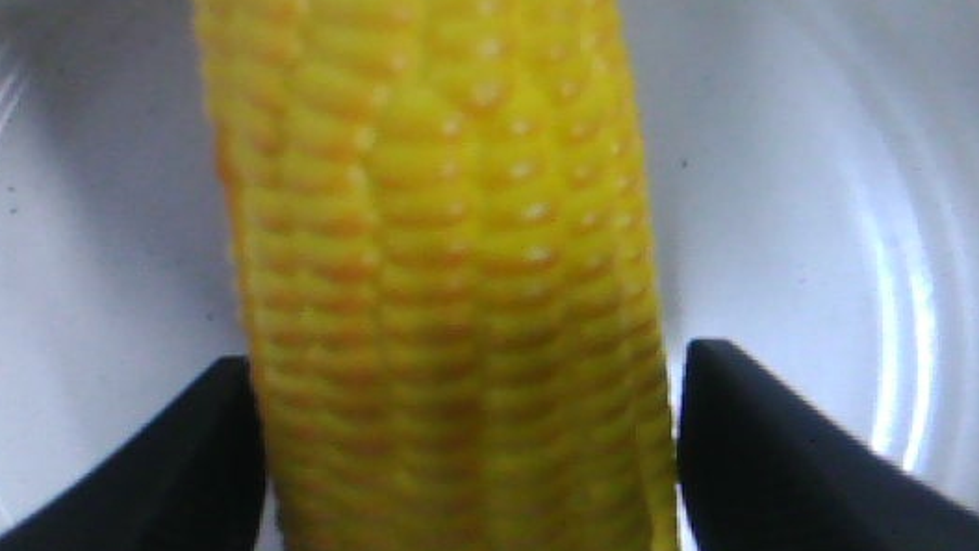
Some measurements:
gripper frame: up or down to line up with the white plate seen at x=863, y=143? up
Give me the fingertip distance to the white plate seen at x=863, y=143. 6.1 centimeters
